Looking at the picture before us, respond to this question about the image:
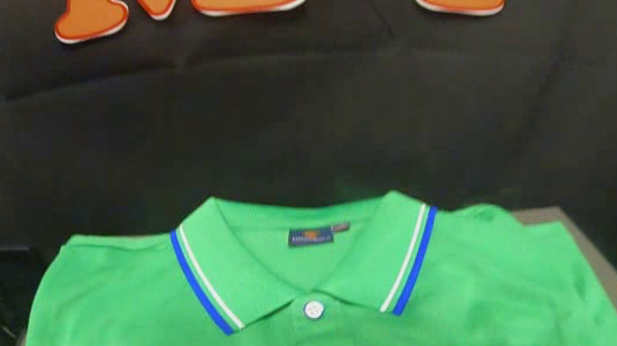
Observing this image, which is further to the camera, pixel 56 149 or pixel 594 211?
pixel 594 211

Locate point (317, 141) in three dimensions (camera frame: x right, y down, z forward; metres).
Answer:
(0.016, -0.062, 0.645)

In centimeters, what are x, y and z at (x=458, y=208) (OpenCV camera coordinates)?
(31.0, 8.0, 73.6)

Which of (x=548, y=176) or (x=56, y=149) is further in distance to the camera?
(x=548, y=176)

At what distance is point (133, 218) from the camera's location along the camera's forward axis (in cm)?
67.1

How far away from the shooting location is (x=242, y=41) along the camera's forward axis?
550 millimetres

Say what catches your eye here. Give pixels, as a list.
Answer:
- folded green polo shirt (328, 326)

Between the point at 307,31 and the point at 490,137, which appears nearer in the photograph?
the point at 307,31

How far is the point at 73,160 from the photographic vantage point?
23.70 inches

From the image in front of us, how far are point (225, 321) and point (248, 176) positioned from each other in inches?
19.41

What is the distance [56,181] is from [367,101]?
23.72 inches

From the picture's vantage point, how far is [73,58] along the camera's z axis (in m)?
0.52

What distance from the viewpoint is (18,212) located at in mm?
630

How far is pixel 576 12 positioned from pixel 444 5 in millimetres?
300

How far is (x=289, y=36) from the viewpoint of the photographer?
0.55 m

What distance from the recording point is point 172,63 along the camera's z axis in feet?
1.81

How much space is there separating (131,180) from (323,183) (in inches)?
13.92

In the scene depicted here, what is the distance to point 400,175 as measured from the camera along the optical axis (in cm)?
69.1
